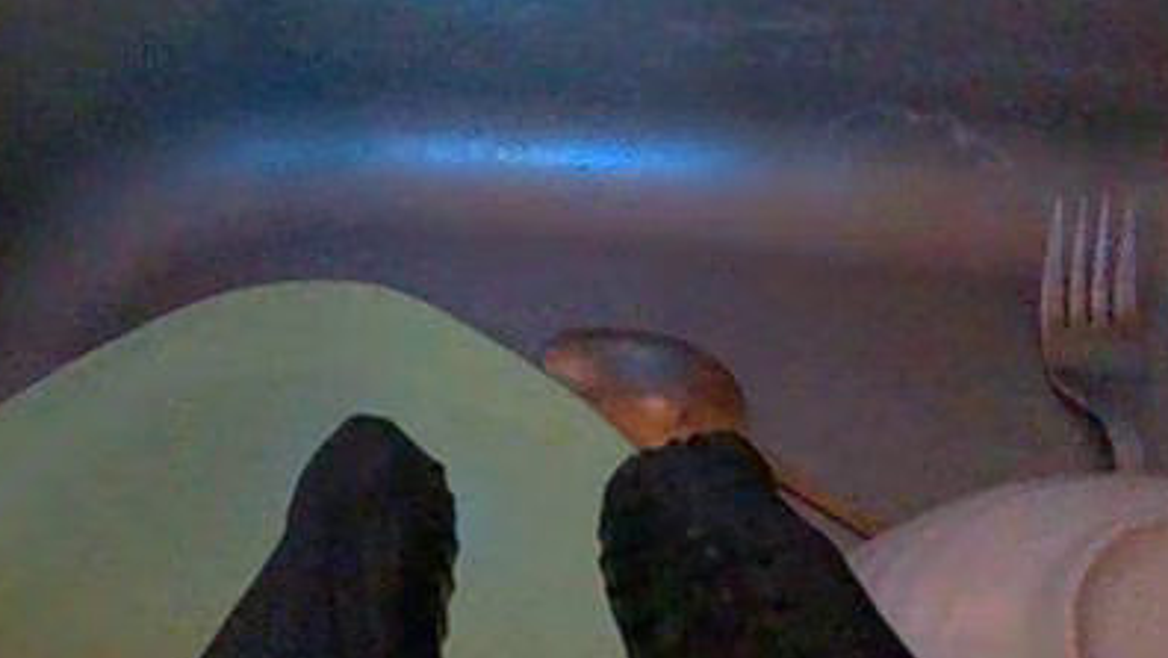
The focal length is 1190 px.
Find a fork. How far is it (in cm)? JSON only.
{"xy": [1089, 331], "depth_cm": 31.9}
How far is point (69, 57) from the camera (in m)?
0.345
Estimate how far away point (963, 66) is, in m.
0.322
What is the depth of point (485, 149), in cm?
37.2
